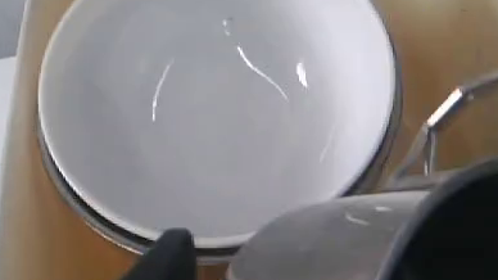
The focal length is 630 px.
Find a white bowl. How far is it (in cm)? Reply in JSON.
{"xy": [217, 77], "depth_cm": 21.3}
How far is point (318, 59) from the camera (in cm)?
20.9
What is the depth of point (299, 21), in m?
0.214
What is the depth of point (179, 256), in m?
0.102
